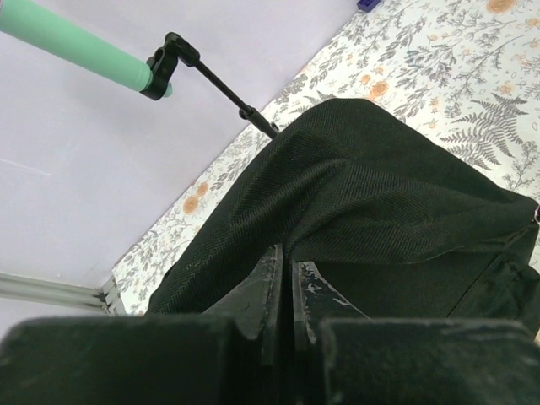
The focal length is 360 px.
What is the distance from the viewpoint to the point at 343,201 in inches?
5.35

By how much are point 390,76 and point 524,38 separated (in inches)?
7.80

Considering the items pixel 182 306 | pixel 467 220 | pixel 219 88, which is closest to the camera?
pixel 182 306

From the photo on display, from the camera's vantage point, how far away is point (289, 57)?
701 millimetres

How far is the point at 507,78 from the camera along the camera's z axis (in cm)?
49.8

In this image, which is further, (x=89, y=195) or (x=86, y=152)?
(x=89, y=195)

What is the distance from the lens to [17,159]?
56.8 cm

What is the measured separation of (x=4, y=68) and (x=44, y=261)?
1.203 ft

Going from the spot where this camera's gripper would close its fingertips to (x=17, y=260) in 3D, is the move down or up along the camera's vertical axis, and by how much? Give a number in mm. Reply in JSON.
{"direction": "down", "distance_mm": 84}

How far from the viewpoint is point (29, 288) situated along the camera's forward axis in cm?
70.7

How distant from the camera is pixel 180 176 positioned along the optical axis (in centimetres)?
75.1

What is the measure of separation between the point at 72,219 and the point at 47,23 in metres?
0.440

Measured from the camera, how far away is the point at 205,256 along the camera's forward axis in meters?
0.131

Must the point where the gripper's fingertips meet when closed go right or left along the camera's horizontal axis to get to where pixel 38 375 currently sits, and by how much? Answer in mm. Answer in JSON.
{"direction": "left", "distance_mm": 28}

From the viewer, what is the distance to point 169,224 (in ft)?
2.517

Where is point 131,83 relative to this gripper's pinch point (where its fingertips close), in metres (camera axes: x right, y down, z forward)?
(-0.153, -0.146, 0.243)

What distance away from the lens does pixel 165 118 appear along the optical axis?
2.133ft

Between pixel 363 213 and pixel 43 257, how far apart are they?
73.4 centimetres

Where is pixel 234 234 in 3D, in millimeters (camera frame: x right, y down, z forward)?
(-13, 11, 132)

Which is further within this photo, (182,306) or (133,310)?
(133,310)

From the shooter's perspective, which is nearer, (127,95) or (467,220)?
(467,220)

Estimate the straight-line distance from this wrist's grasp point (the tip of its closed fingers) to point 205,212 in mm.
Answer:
589

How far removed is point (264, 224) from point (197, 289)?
0.033 meters

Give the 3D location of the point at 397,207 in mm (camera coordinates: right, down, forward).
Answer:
(53, 2, 146)

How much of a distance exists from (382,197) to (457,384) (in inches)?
4.56

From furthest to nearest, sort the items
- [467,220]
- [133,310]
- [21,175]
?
[133,310] → [21,175] → [467,220]

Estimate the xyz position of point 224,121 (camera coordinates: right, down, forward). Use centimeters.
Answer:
(-8.8, -15.7, 71.8)
